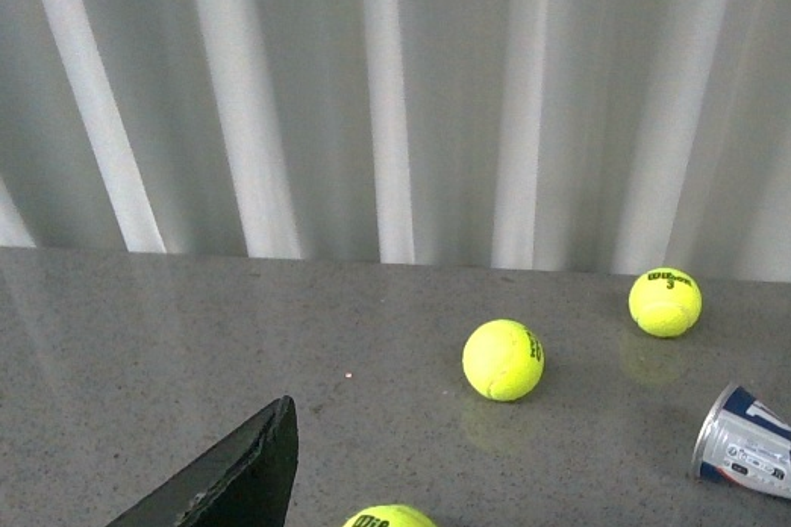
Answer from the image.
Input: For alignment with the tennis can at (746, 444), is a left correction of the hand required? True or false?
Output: False
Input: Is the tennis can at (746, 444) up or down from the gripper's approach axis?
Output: In the end effector's frame, the vertical direction toward the tennis can at (746, 444) is down.
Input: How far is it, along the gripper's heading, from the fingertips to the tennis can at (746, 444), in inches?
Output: To be level with the tennis can at (746, 444), the gripper must still advance 8.3 inches.
